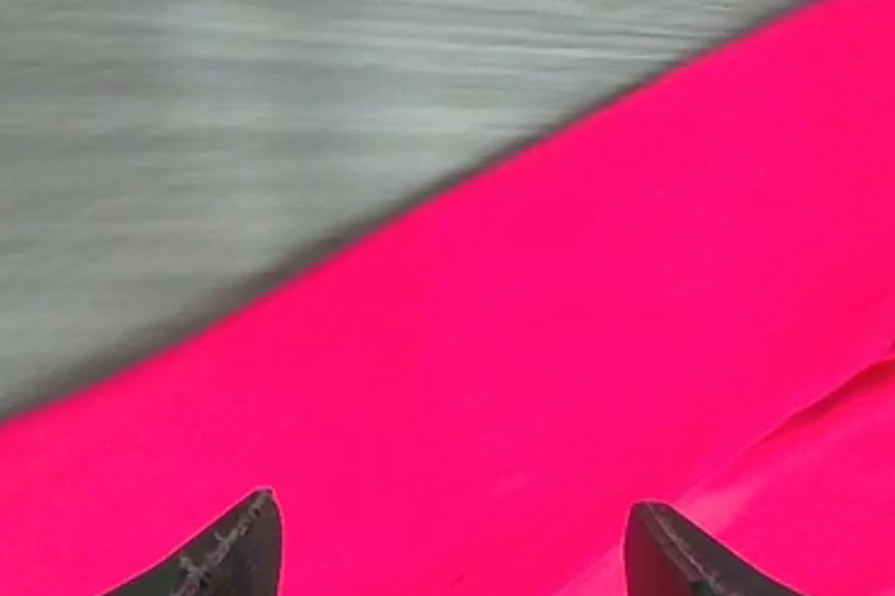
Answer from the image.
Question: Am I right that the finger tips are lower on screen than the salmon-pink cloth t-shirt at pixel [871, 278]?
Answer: Yes.

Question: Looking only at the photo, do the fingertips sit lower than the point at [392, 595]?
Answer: No.

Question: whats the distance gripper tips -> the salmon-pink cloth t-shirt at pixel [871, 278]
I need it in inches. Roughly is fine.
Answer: About 8 inches.

